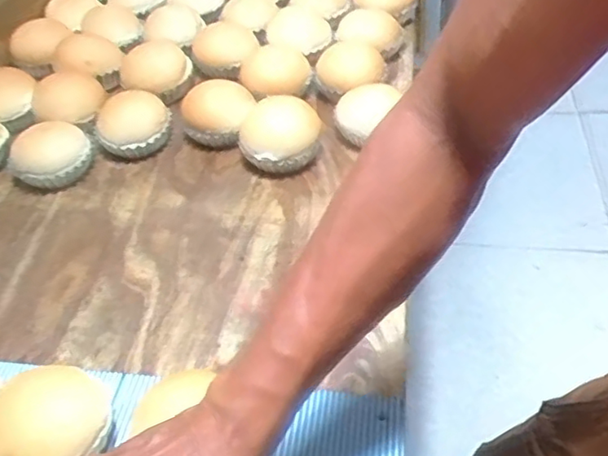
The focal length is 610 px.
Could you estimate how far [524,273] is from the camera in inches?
58.98

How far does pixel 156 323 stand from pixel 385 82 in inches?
16.99

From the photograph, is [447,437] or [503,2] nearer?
[503,2]

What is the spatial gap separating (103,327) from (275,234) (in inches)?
7.74

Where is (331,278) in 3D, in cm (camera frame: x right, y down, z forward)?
(1.6, 3.0, 35.9)

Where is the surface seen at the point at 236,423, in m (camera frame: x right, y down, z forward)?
(-0.039, 0.114, 0.355)

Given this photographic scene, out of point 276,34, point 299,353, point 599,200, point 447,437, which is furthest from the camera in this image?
point 599,200

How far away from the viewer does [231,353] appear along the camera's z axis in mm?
558

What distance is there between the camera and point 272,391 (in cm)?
35.5

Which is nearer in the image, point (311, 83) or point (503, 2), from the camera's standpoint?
point (503, 2)

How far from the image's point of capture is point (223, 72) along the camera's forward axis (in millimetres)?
824

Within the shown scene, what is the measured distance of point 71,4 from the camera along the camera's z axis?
930mm

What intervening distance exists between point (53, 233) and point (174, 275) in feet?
0.53

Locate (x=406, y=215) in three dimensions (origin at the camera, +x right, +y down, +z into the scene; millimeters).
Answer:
(59, -7, 349)

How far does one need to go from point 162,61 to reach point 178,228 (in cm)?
29.9

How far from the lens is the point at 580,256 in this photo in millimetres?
1511

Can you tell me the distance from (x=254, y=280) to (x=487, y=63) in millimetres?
373

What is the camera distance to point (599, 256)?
1.49 meters

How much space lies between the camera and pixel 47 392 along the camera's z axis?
47.0 centimetres

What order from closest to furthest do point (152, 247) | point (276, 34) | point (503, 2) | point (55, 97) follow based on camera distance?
point (503, 2), point (152, 247), point (55, 97), point (276, 34)

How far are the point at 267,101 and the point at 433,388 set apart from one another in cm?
84.9

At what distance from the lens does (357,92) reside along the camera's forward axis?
763mm
